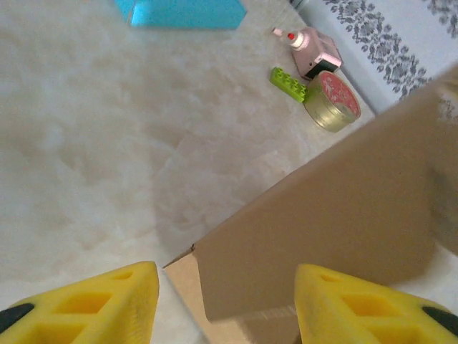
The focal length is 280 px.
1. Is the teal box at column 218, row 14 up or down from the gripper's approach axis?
up
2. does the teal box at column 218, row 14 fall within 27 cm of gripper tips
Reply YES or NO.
NO
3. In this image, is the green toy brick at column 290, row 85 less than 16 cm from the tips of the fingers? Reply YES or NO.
NO
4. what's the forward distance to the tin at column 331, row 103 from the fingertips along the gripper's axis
around 36.3 cm
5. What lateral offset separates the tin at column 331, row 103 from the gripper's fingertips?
16.0 cm to the right
